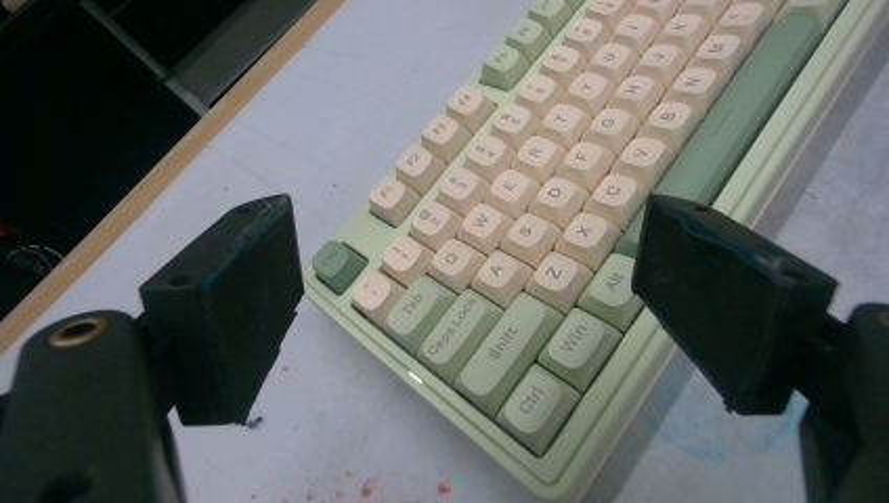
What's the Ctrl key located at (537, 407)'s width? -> Around 16 millimetres, I'd say.
